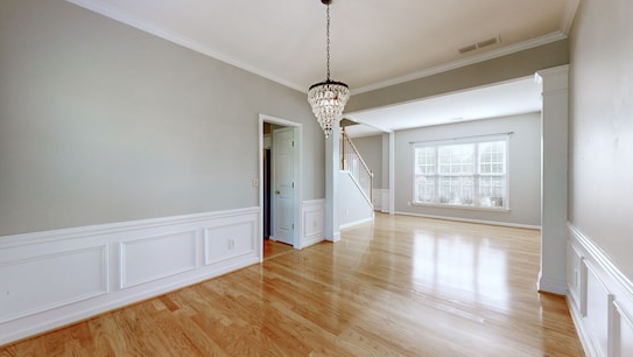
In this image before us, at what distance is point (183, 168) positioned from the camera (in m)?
2.75

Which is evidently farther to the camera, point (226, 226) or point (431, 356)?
point (226, 226)

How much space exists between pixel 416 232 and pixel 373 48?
409 centimetres

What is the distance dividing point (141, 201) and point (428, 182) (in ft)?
24.2

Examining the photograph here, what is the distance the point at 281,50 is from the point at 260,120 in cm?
101

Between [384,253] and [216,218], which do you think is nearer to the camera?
[216,218]

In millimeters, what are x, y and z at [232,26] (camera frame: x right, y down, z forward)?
(-912, -1626, 2532)

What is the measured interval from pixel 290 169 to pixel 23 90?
10.9ft

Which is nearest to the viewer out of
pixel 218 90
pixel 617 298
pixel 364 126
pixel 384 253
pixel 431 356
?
pixel 617 298

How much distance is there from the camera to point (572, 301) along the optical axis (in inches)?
99.8

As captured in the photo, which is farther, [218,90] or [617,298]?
[218,90]

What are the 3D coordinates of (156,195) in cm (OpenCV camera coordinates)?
(-176, 18, 254)

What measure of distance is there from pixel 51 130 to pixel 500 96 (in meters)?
6.45

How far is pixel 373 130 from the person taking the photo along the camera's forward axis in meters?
7.81

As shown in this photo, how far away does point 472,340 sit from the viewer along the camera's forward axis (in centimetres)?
209

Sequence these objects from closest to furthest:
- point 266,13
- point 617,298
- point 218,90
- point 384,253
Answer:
point 617,298 → point 266,13 → point 218,90 → point 384,253

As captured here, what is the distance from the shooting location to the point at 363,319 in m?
2.30

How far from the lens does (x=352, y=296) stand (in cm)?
271

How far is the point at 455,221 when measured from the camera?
282 inches

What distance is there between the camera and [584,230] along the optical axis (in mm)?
2182

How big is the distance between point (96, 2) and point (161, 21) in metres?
0.53

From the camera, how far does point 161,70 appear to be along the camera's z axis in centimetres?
254

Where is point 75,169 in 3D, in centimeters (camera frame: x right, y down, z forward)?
(-215, -8, 199)
